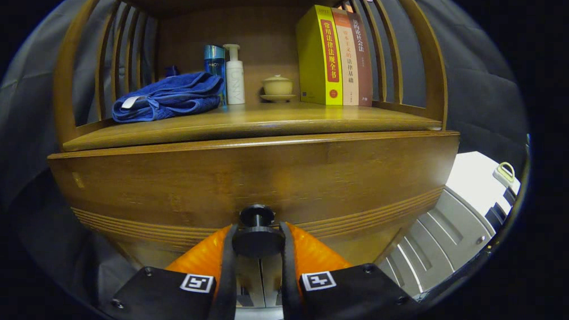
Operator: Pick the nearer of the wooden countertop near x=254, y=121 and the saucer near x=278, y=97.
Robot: The wooden countertop.
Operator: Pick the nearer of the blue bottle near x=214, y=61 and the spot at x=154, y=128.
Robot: The spot at x=154, y=128.
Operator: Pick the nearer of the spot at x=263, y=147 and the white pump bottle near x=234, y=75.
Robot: The spot at x=263, y=147.
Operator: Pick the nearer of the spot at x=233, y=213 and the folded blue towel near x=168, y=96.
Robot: The spot at x=233, y=213.
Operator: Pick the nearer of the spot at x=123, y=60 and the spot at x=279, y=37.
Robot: The spot at x=123, y=60.
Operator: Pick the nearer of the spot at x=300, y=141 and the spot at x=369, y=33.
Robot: The spot at x=300, y=141.
